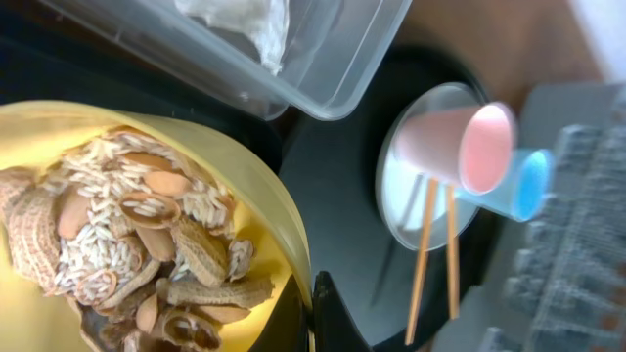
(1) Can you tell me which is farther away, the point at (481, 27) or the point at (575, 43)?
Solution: The point at (575, 43)
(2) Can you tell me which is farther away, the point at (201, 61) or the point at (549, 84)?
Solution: The point at (549, 84)
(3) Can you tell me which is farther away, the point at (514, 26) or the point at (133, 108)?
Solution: The point at (514, 26)
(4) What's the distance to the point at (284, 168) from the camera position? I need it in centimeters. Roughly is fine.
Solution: 27 centimeters
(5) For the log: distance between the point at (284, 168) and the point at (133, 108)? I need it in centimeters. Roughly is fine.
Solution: 12 centimeters
